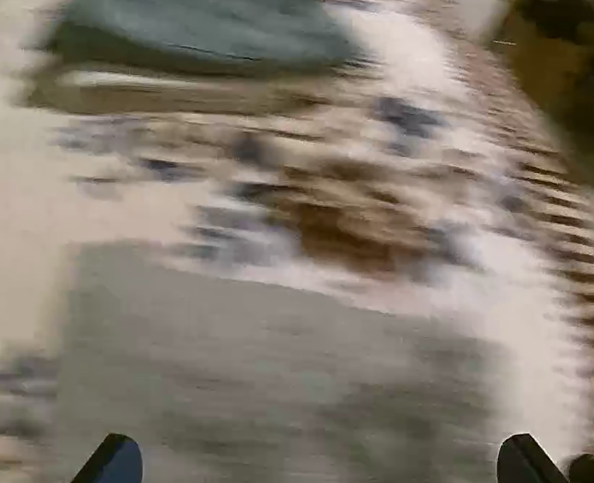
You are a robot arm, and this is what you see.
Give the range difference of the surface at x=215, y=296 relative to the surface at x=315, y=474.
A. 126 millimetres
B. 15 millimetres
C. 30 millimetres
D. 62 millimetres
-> D.
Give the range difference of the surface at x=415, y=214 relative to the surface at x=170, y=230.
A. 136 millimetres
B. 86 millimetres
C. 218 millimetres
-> B.
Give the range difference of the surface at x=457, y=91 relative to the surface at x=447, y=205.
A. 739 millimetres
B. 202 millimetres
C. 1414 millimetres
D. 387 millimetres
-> B.
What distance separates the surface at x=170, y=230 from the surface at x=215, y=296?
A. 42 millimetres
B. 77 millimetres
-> B.
